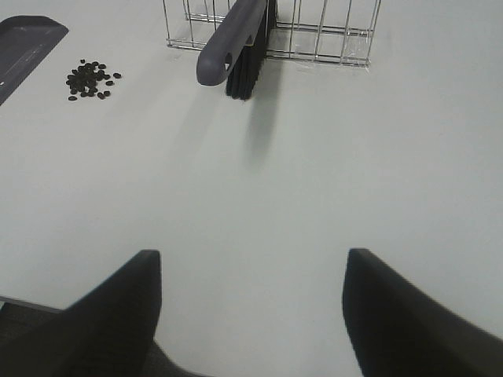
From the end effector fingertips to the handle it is 13 inches.
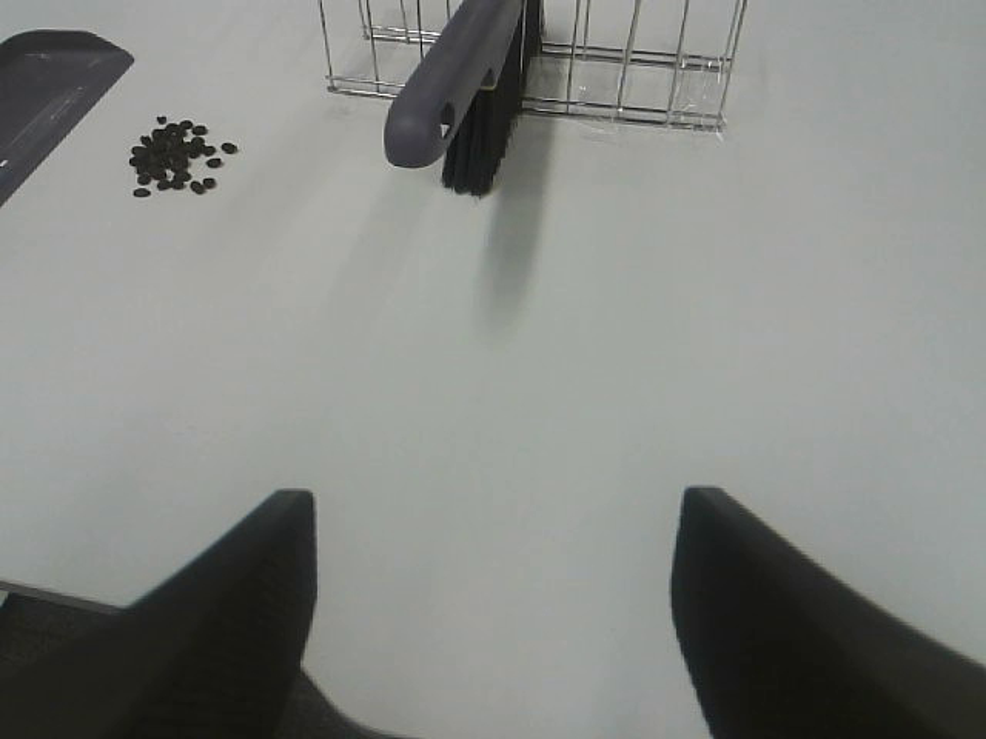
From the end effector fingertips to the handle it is 13 inches.
